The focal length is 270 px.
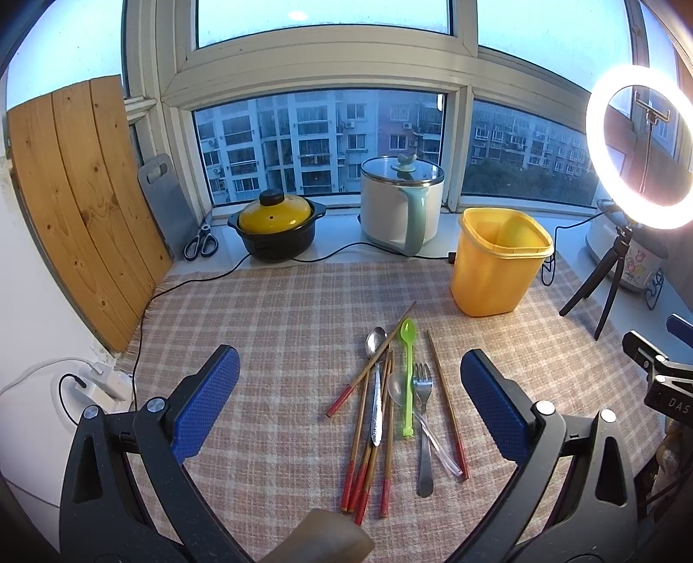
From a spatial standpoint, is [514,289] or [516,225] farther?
[516,225]

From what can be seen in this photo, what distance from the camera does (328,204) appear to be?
65.9 centimetres

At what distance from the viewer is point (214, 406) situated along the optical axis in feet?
0.263

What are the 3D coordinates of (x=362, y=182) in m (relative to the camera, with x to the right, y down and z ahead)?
(0.031, -0.178, 0.499)

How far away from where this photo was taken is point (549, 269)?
0.464m

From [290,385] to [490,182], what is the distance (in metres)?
0.732

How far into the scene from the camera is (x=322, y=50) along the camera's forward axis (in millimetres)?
396

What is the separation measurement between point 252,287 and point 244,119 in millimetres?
414

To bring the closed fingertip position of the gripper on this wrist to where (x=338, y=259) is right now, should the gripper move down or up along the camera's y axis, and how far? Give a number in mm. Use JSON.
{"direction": "up", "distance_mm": 64}

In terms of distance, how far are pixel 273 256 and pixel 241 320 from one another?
0.483ft

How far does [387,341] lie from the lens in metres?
0.352

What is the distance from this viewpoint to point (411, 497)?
0.199 m

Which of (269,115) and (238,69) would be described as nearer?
(238,69)

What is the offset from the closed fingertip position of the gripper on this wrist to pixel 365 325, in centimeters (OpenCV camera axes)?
(2.9, 4.1, 25.7)

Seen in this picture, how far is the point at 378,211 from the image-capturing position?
49.0cm

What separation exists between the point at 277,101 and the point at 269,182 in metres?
0.217

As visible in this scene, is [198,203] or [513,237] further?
[198,203]

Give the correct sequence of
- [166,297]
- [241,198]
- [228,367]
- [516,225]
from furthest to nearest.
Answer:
[241,198] > [166,297] > [516,225] > [228,367]

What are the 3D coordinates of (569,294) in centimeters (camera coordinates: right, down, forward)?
(46.0, 4.1, 40.7)

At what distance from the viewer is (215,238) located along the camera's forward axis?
57.8 centimetres

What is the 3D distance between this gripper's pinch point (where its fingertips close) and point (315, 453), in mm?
204

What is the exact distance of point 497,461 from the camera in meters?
0.214

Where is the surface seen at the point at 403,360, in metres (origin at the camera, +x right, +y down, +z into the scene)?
(0.077, 0.115, 0.341)

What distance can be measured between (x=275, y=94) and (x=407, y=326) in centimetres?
56.2

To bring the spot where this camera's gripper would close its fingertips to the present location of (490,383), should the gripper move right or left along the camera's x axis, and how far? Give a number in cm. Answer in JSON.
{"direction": "right", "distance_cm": 5.2}

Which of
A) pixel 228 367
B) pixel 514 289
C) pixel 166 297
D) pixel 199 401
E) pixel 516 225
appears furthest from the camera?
pixel 166 297

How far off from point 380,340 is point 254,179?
0.531 metres
